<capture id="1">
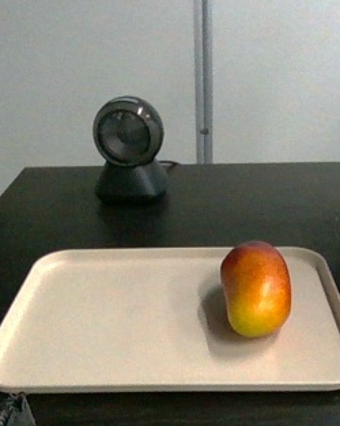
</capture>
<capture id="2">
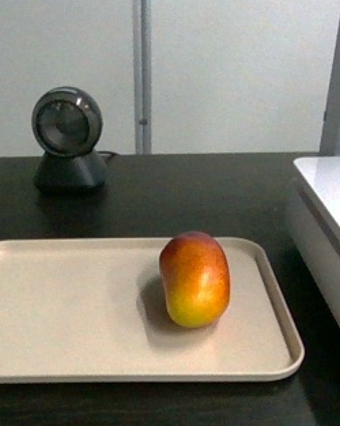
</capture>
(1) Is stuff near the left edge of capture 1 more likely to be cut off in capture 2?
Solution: yes
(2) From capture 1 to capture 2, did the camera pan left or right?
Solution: right
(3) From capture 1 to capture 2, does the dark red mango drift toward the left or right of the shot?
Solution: left
